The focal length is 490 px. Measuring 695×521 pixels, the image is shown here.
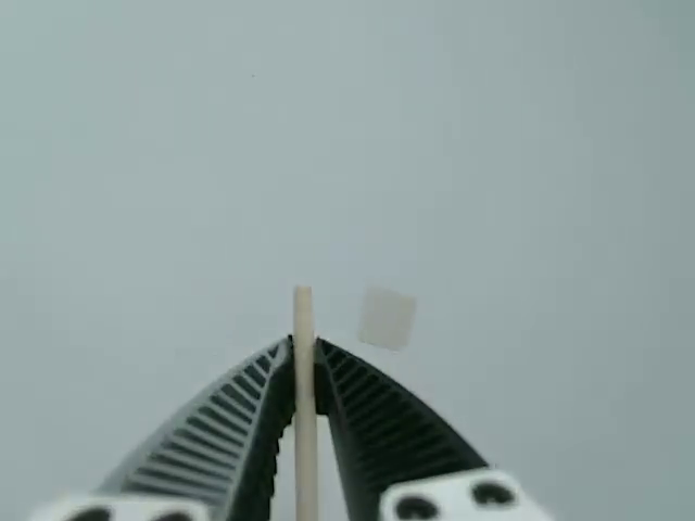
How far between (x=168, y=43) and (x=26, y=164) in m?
0.153

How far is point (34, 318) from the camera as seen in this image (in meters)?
0.398

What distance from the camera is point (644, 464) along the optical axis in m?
0.585

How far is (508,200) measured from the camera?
20.54 inches

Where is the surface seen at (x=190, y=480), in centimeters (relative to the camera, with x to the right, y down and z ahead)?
(-2.5, 3.5, 7.9)

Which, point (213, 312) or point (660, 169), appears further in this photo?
point (660, 169)

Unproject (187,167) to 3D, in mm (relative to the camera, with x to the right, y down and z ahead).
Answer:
(-139, -83, 430)

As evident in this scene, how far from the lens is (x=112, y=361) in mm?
417

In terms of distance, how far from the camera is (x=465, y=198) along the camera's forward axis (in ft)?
1.666

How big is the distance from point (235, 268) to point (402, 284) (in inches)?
6.51

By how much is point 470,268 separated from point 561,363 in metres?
0.157

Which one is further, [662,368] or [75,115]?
[662,368]

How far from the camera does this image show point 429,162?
1.626ft

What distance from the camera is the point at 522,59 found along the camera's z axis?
519 millimetres

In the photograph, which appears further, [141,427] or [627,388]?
[627,388]

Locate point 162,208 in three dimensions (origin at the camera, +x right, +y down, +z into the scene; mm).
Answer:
(-159, -46, 425)

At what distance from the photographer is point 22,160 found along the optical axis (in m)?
0.392

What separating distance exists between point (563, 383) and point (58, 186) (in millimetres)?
537

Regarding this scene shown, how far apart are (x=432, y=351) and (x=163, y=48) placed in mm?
378

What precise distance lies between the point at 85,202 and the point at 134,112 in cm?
8.6

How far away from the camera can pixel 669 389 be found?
0.592 meters
